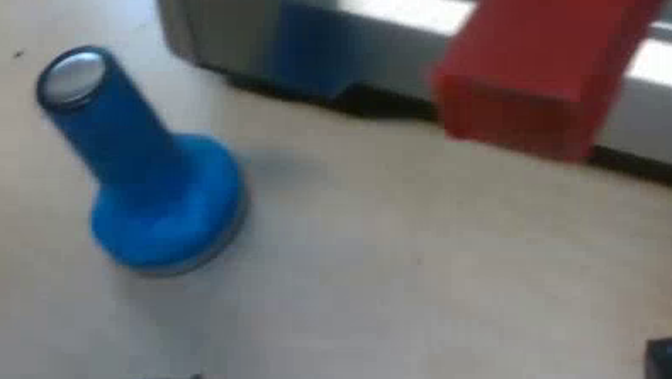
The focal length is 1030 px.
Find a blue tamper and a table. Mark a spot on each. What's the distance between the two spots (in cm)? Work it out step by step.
Blue tamper: at (146, 184), depth ≈ 31.6 cm
Table: at (408, 337), depth ≈ 30.1 cm
Offset in the image plane ≈ 9.1 cm
Depth offset = 31.6 - 30.1 = 1.5 cm
Straight-line distance = √(offset in the image plane² + depth offset²) = √(9.1² + 1.5²) = 9.2 cm
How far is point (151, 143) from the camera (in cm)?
31.0
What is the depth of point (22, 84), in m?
0.406
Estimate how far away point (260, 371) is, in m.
0.307
